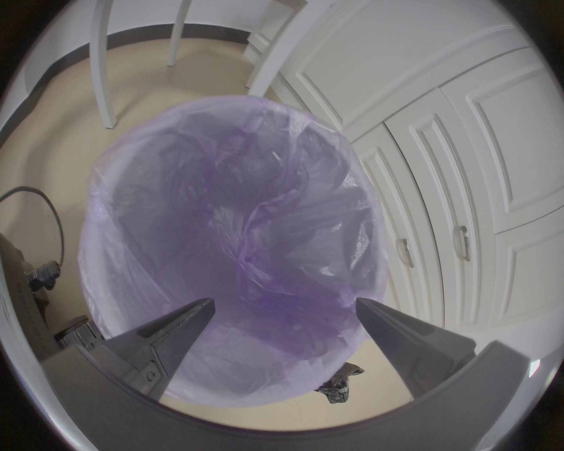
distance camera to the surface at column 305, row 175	17.4 centimetres
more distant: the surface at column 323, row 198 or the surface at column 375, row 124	the surface at column 375, row 124
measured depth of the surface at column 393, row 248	44.7 centimetres
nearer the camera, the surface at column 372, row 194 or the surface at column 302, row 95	the surface at column 372, row 194
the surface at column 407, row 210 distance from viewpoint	37.2 centimetres
